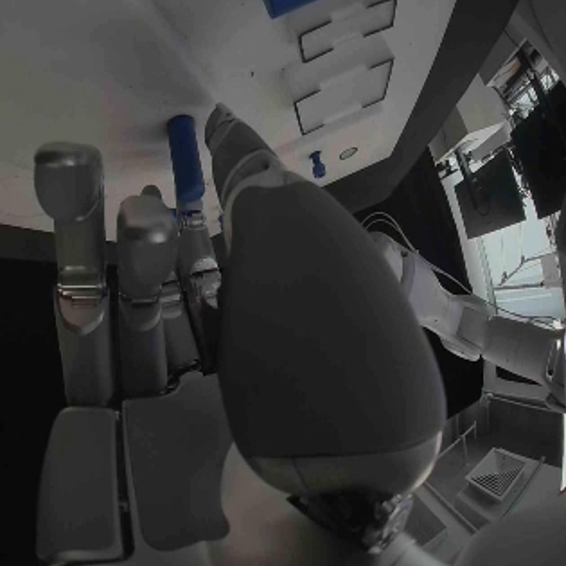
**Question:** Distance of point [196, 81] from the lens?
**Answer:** 9 cm

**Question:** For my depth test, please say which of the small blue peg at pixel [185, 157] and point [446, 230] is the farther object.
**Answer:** point [446, 230]

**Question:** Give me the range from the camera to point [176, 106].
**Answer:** 10 cm

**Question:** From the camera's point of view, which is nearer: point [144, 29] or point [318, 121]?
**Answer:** point [144, 29]

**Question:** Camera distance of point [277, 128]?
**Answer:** 17 cm

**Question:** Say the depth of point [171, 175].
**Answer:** 16 cm

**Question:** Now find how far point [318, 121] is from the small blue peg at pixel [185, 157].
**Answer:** 9 cm

